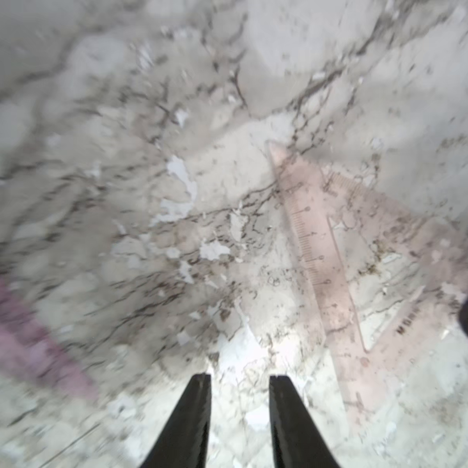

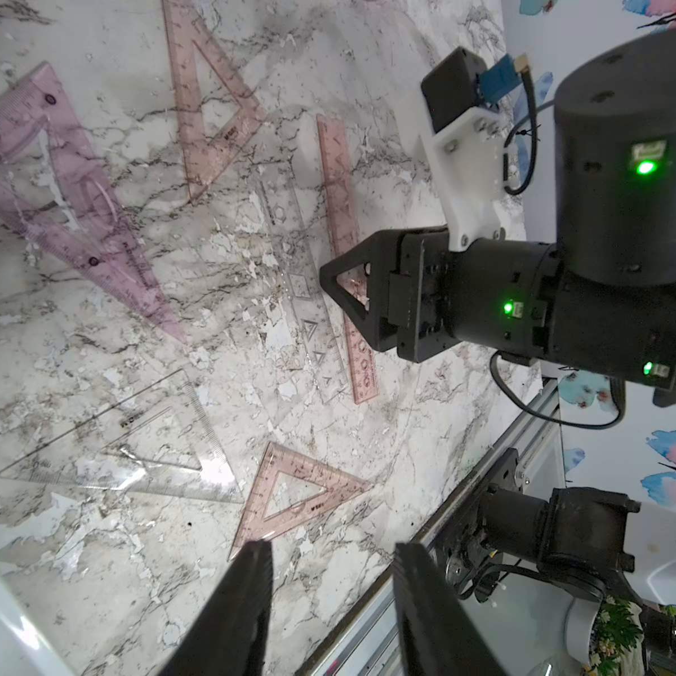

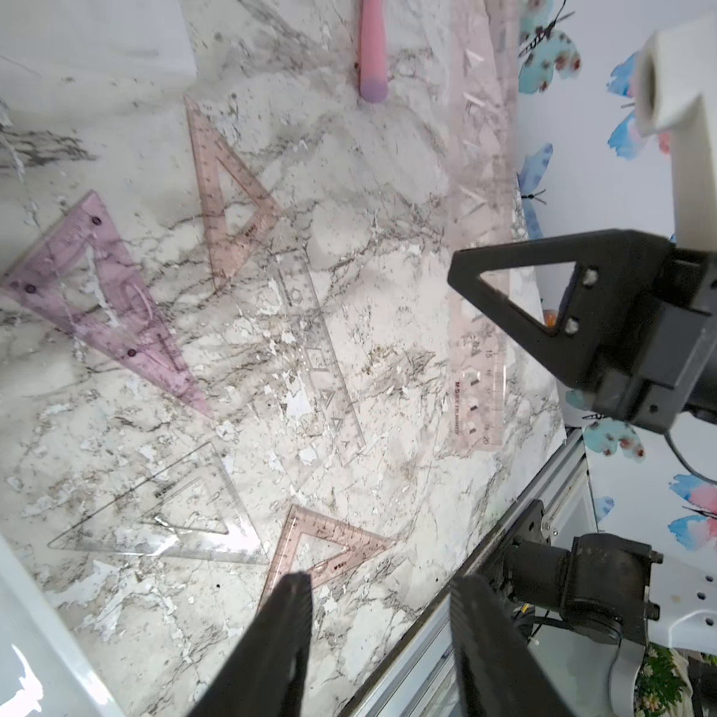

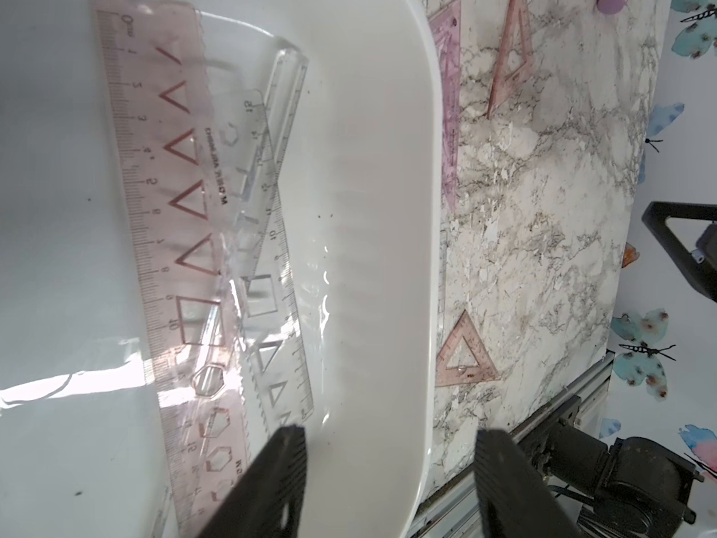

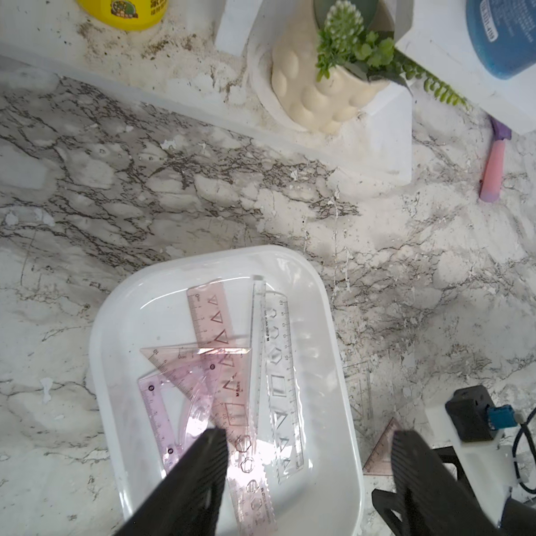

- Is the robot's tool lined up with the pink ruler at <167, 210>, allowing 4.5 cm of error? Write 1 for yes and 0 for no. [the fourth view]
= 0
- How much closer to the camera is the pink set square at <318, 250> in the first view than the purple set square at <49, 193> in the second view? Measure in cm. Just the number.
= 4.1
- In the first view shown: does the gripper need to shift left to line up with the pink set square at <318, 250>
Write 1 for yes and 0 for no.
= 0
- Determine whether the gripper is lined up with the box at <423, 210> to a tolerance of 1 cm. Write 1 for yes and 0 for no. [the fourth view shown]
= 0
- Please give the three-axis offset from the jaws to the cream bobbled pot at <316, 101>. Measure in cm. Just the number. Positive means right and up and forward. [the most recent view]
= [+0.7, +9.5, +23.8]
